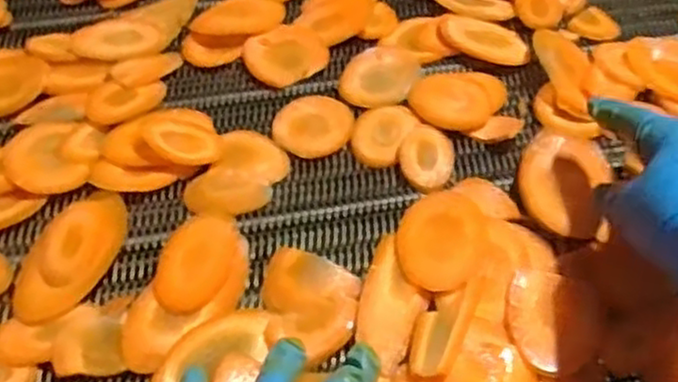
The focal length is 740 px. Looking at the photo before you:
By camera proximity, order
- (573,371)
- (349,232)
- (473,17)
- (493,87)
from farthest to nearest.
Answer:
(473,17) → (493,87) → (349,232) → (573,371)

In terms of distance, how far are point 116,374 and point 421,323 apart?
0.167 meters

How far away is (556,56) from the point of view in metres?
0.521

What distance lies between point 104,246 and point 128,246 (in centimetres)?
1.3

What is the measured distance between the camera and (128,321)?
1.358 feet

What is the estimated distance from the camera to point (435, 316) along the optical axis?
40.6 centimetres

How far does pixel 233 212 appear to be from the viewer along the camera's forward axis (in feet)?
1.500

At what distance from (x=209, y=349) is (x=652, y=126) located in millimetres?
261

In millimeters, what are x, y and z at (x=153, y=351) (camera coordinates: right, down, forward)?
(-100, 87, 403)

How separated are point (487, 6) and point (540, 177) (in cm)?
19.2

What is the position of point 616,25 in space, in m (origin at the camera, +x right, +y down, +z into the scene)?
(0.218, -0.129, 0.574)

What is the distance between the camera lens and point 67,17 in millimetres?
597

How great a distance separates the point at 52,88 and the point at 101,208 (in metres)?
0.123

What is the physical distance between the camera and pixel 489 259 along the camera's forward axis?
42.7 cm

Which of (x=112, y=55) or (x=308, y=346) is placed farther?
(x=112, y=55)

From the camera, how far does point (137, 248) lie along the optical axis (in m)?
0.448

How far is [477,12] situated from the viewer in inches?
23.22

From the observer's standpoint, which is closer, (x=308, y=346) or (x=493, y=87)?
(x=308, y=346)

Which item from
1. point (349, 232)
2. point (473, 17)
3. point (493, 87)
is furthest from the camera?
point (473, 17)

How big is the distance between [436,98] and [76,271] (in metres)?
0.259

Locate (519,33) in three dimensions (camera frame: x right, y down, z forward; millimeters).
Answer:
(141, -123, 575)

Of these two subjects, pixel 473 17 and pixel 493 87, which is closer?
pixel 493 87

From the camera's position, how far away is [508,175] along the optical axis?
482mm
